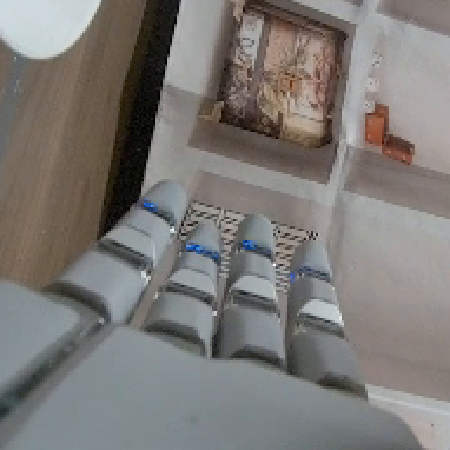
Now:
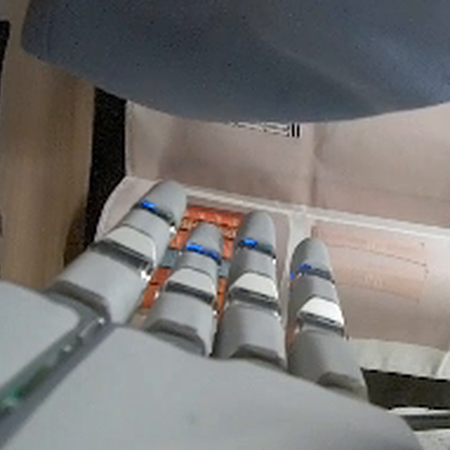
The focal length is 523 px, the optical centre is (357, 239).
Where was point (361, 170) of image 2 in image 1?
[368, 333]
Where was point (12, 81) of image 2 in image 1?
out of view
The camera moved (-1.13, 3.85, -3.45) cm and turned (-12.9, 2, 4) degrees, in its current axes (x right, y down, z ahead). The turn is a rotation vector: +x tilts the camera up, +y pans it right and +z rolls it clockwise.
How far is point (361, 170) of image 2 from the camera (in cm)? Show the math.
Match in image 1: (368, 333)
Lens distortion: small, but non-square pixels can throw off triangulation
Estimated depth: about 61.0 cm
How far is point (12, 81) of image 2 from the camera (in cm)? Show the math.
Match in image 1: out of view, so can't triangulate
Estimated depth: about 33.9 cm
